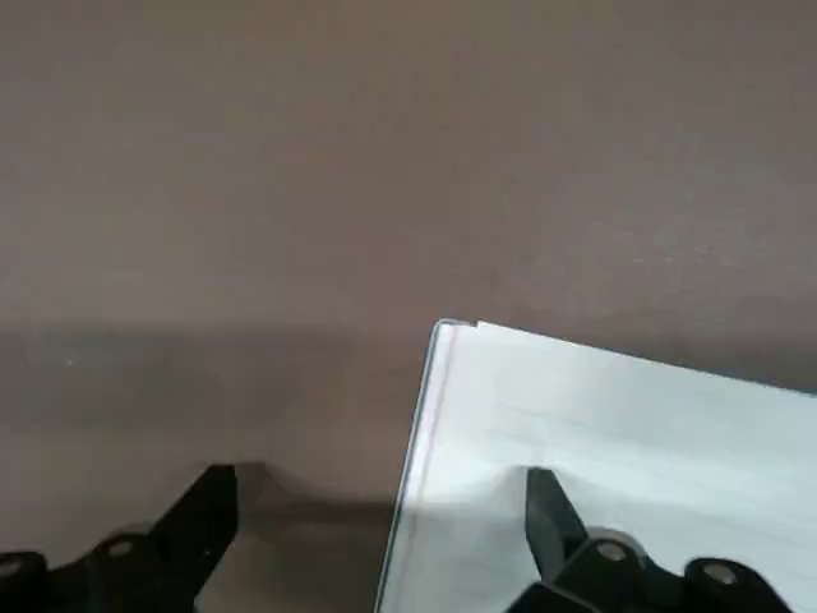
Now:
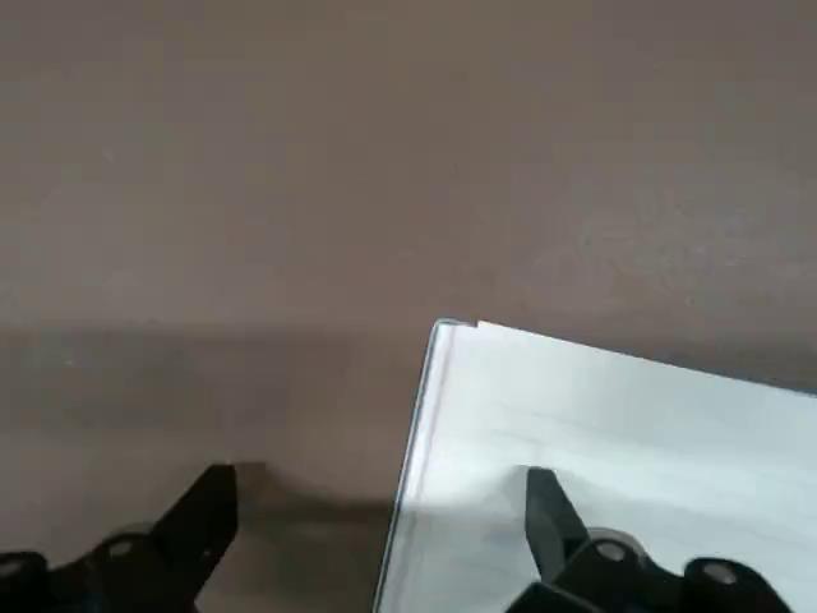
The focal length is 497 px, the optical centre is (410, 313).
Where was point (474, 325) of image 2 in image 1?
[474, 325]
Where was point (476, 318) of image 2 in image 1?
[477, 319]
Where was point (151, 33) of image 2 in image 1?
[150, 31]
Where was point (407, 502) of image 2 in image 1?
[408, 503]
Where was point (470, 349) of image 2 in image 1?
[471, 349]
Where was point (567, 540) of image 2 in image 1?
on the gripper
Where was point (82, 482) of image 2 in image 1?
[81, 482]
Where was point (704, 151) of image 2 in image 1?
[706, 150]
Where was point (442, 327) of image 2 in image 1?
[443, 327]
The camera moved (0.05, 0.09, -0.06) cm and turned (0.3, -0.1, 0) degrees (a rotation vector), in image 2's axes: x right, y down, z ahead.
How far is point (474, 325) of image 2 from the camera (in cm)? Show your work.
Same point in image 1: (474, 325)
Lens distortion: small
With the camera's turn undone = (474, 325) rotated by (-0.3, 0.1, 0) degrees = (475, 328)
Disparity in y = 328 - 325 = 3 px, too small to triangulate
Depth by eye ≈ 15.0 cm
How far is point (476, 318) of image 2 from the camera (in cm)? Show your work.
Same point in image 1: (477, 319)
Lens distortion: small
With the camera's turn undone = (477, 319) rotated by (-0.3, 0.1, 0) degrees = (478, 322)
Disparity in y = 322 - 318 = 4 px, too small to triangulate
Depth by eye ≈ 15.1 cm
